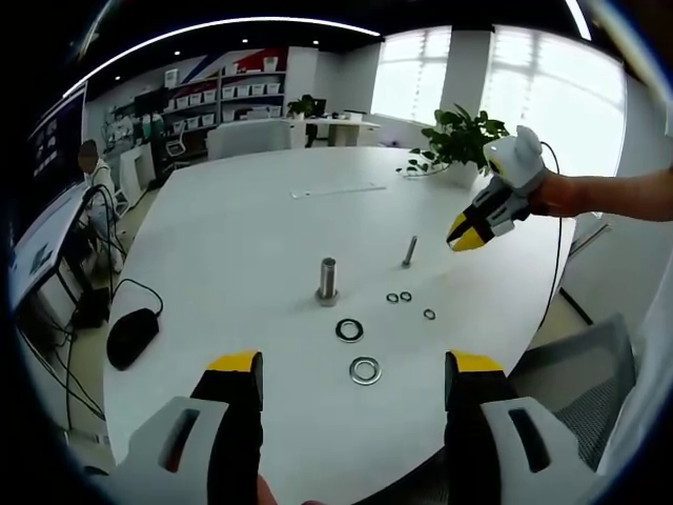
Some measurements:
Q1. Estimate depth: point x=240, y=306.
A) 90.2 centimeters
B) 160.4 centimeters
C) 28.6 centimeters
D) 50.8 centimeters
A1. C) 28.6 centimeters

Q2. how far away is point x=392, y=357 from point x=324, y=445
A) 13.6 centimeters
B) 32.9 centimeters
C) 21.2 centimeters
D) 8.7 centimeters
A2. A) 13.6 centimeters

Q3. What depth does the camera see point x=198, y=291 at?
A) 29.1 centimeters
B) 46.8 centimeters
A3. A) 29.1 centimeters

